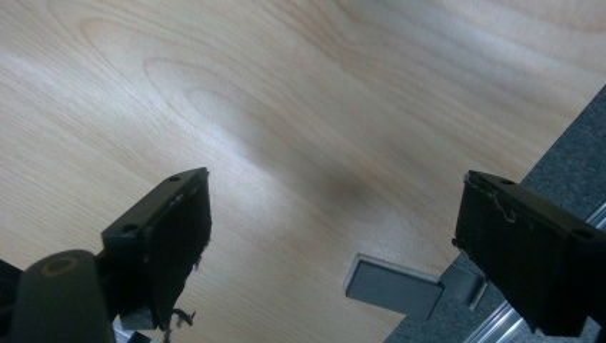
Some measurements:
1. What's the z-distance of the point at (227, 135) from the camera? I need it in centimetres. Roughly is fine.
Around 14 centimetres
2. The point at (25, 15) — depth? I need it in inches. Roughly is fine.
Around 5 inches
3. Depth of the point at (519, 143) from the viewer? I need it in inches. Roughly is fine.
Around 5 inches
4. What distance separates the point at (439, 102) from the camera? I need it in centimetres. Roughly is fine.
Around 13 centimetres
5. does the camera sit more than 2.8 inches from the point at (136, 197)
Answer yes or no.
Yes
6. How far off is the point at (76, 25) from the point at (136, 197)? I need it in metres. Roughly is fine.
Around 0.08 metres
